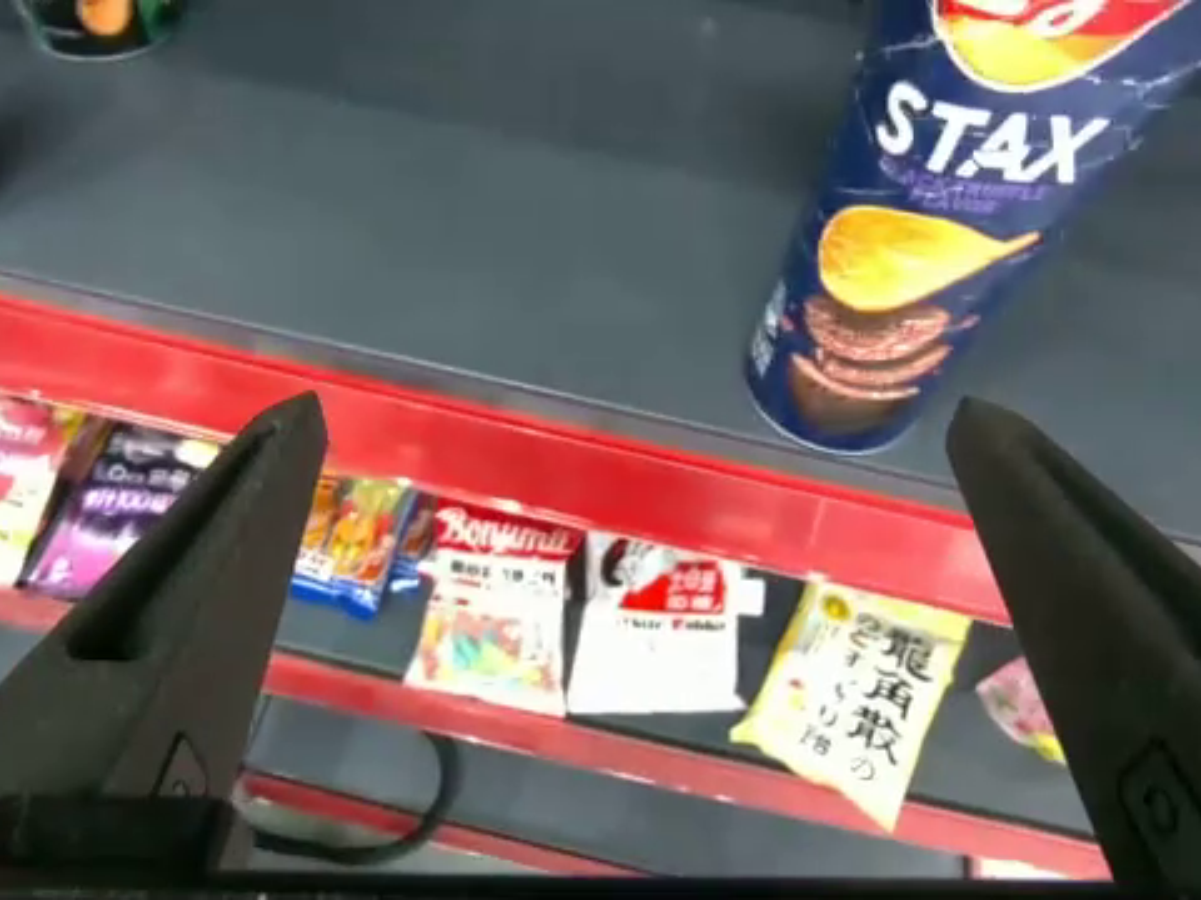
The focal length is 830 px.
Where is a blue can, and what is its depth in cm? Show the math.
Location: (974, 201)
Opposite edges: (857, 86), (1042, 239)
Size in the image = sqrt((1042 - 857)**2 + (239 - 86)**2) = 240 px
Actual size ~ 5.8 cm
Distance from the camera = focal length * actual size / size in the image = 830 * 5.8 / 240 = 20.1 cm
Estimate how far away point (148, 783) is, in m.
0.072
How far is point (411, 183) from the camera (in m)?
0.346
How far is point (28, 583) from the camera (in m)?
0.659
